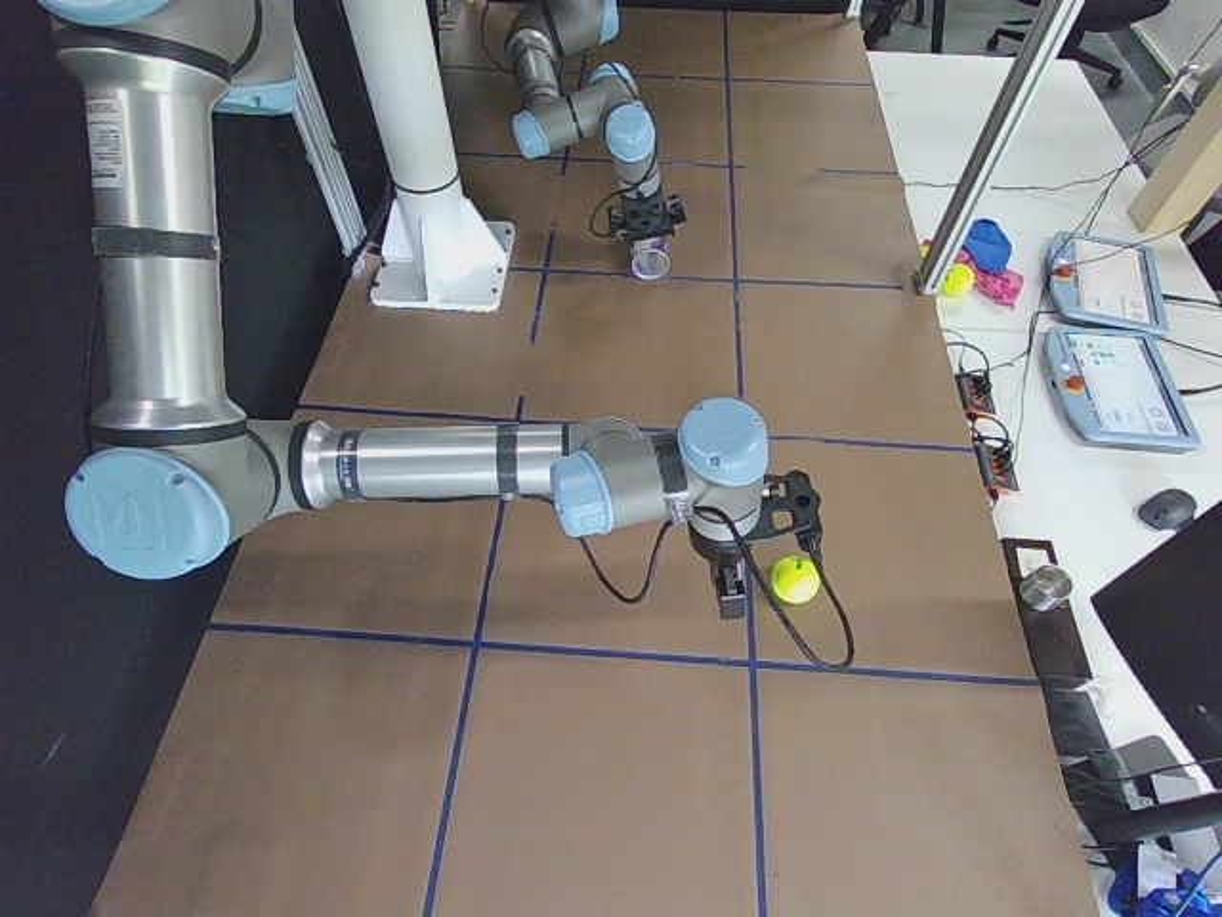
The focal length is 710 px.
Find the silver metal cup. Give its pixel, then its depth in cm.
(1043, 587), 108.0 cm
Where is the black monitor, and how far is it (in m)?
(1165, 610), 0.883 m
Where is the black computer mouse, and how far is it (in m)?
(1171, 507), 1.247 m
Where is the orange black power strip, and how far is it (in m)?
(995, 457), 1.286 m
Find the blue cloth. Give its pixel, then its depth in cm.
(988, 245), 165.8 cm
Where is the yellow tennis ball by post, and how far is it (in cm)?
(959, 277), 154.4 cm
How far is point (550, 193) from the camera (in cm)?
163.1
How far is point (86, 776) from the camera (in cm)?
94.8
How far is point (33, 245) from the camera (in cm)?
76.0
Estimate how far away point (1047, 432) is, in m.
1.365
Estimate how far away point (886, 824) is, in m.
0.887
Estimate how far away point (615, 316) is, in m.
1.402
